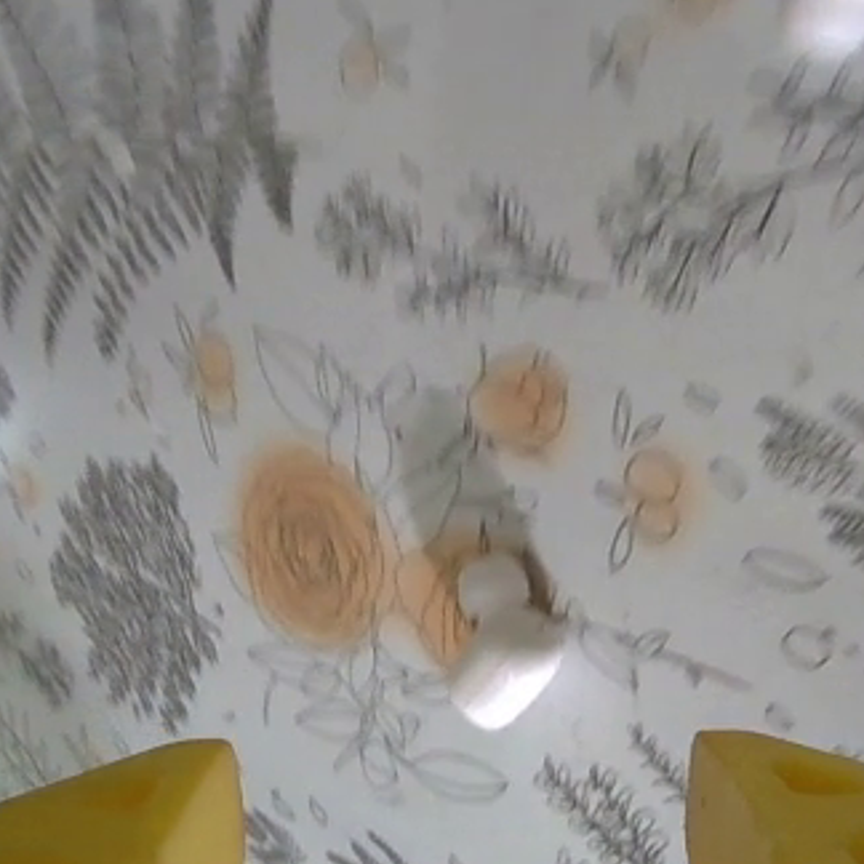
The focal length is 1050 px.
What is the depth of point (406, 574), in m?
0.19
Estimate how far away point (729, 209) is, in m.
0.15
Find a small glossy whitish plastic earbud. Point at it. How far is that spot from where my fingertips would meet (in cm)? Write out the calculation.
Where the fingertips would meet: at (466, 787), depth ≈ 9.3 cm
Small glossy whitish plastic earbud: at (513, 657), depth ≈ 16.4 cm
Ahead = object depth - fingertip depth = 16.4 - 9.3 = 7.1 cm
Right of the fingertips ≈ 0.8 cm
Down from the fingertips ≈ 0.6 cm
Total distance = √(ahead² + right² + down²) = √(7.1² + 0.8² + 0.6²) = 7.2 cm
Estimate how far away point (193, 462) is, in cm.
22.1
